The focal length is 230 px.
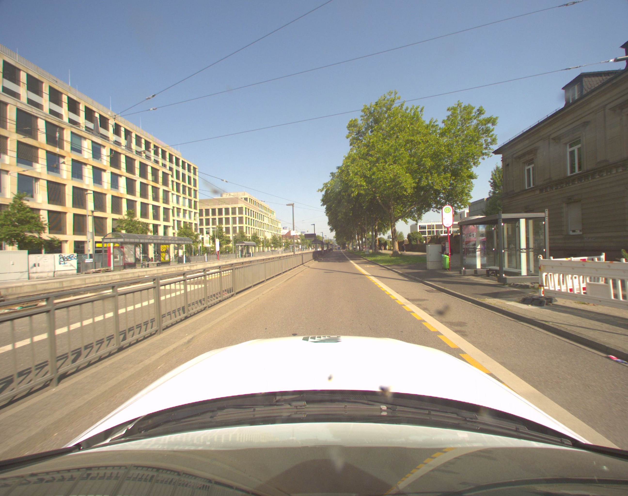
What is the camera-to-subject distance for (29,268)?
13689 millimetres

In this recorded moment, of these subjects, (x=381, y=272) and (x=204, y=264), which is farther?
(x=204, y=264)

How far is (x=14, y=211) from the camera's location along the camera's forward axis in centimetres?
2163

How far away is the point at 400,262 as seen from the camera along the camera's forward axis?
20105 millimetres

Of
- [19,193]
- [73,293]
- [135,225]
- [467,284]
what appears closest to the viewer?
[467,284]

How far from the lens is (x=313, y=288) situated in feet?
30.1

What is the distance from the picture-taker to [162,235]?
48280 millimetres

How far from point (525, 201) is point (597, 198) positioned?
5.19 metres

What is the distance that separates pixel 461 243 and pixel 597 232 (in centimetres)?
1023

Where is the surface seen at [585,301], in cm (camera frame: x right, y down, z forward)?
(584, 118, 514)

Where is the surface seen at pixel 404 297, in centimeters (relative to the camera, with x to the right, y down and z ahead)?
(275, 159, 749)

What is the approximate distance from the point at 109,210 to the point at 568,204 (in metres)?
54.4

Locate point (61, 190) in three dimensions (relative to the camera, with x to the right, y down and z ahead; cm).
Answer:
(-3405, -730, 3120)

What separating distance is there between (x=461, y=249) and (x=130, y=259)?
81.7 feet

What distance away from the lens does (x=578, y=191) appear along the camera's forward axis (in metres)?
14.7

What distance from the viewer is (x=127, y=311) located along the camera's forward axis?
18.0 feet

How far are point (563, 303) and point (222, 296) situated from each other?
8504mm

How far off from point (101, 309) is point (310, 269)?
12.9 m

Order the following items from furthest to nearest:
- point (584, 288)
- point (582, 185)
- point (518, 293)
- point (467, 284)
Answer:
point (582, 185) > point (467, 284) > point (518, 293) > point (584, 288)

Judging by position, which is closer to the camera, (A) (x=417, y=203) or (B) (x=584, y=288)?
(B) (x=584, y=288)

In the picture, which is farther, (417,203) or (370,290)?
(417,203)

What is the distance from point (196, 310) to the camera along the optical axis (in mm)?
4934

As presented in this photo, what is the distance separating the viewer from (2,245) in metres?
21.8
